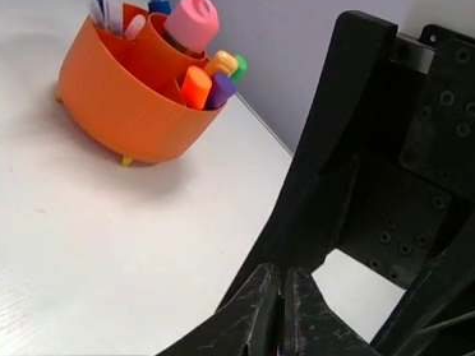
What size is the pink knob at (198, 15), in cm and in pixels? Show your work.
Real size: about 4.9 cm
Edge pixels: (179, 42), (210, 0)
Apparent size = sqrt((210 - 179)^2 + (42 - 0)^2) = 52 px
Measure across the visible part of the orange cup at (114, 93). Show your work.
Real size: about 14.0 cm
Edge pixels: (61, 75), (207, 125)
Apparent size = sqrt((207 - 61)^2 + (125 - 75)^2) = 154 px
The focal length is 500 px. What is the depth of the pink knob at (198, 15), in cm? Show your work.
Depth = focal length * real size / apparent size = 500 * 4.9 / 52 = 47.1 cm
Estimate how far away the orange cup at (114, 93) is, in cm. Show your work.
Depth = focal length * real size / apparent size = 500 * 14.0 / 154 = 45.5 cm
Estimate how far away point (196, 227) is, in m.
0.506
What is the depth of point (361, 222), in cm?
20.5
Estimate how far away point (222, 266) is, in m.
0.496
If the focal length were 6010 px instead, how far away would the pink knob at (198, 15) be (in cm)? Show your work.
Depth = focal length * real size / apparent size = 6010 * 4.9 / 52 = 566.3 cm
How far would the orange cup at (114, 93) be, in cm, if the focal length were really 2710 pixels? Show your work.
Depth = focal length * real size / apparent size = 2710 * 14.0 / 154 = 246.4 cm
